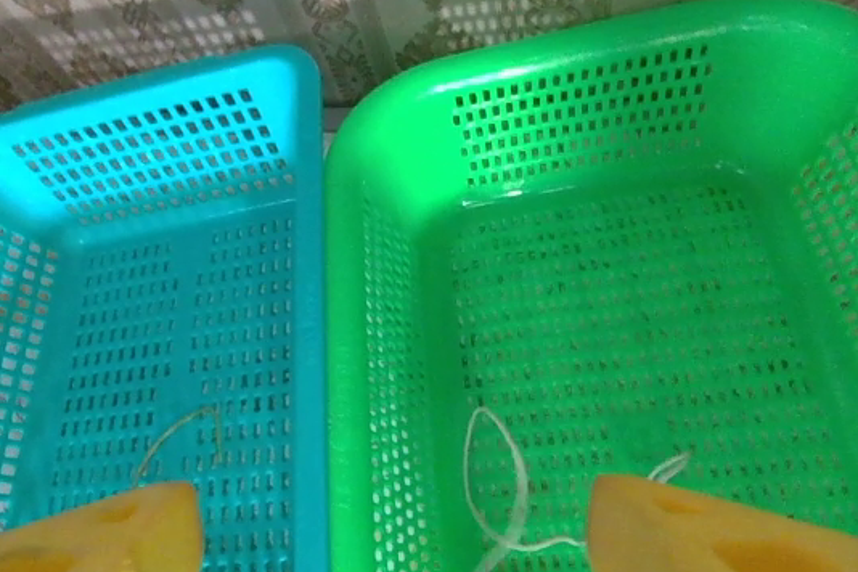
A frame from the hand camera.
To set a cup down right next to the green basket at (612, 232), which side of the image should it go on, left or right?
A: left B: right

B

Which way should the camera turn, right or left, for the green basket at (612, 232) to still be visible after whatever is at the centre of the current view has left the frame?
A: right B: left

A

